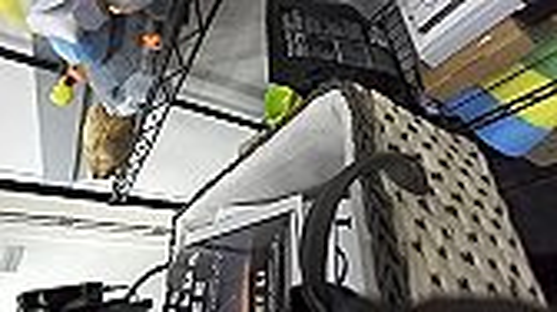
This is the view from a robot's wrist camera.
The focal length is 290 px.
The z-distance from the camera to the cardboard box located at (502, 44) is 14 inches.
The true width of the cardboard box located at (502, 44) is 2 inches.
